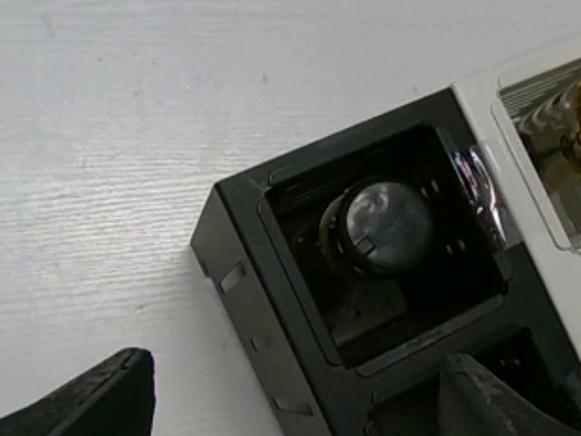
Prompt: Where along the depth axis is the spot at pixel <244, 136>, counting from the camera? [centimetres] Roughly is fine.
Response: 42

Prompt: Compute the depth of the spot at pixel <480, 204> in camera coordinates. [centimetres] Roughly is fine.
Response: 30

Prompt: Measured from the camera, is the spot at pixel <525, 48> farther than the spot at pixel <578, 289>?
Response: yes

Prompt: The spot at pixel <555, 27> vs the spot at pixel <208, 325>: how much deeper into the scene is the first? [centimetres] Roughly is fine.
Response: 8

Prompt: Depth reading at the spot at pixel <59, 104>? [centimetres] Roughly is fine.
Response: 40

Prompt: How far are the spot at pixel <208, 325> and the spot at pixel <525, 48> from each other? [centimetres] Roughly is fine.
Response: 26

